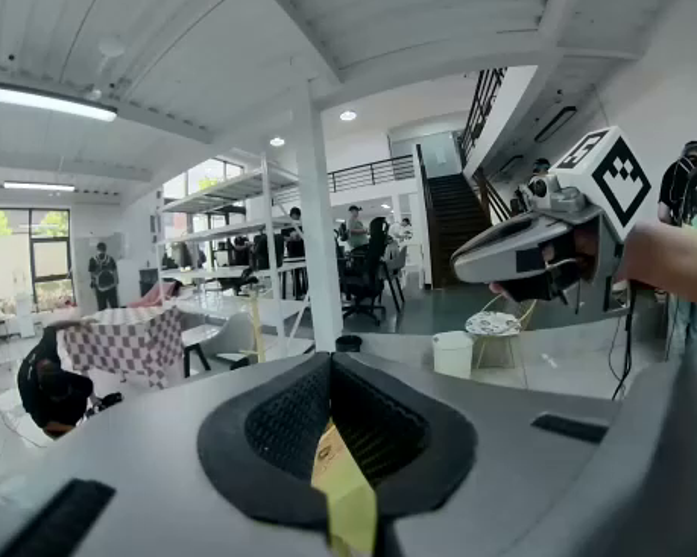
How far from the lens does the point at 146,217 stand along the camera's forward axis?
4.39m

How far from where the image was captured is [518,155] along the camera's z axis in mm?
4083

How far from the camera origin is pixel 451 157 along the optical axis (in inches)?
280.55

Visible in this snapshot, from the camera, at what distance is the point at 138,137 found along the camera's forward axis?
201.2 cm

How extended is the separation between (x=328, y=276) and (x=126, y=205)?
5.33 metres

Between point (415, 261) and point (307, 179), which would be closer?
point (307, 179)

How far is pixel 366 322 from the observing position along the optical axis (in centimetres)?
257.3

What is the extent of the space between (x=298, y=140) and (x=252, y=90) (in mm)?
835

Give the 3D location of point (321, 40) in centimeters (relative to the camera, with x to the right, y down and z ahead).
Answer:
(-19.0, -197.7, 129.0)

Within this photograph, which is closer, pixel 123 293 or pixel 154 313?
pixel 154 313

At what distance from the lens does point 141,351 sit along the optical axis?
130.0 cm

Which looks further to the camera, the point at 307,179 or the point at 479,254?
the point at 307,179

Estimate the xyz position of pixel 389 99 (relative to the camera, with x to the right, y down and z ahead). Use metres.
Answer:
(1.494, -5.897, 6.199)

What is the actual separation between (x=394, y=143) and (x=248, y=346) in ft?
27.70

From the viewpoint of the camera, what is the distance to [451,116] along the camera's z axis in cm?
645.0

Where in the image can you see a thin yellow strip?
(346, 498)

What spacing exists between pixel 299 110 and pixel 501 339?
284.1 centimetres

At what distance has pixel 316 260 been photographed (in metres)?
2.12
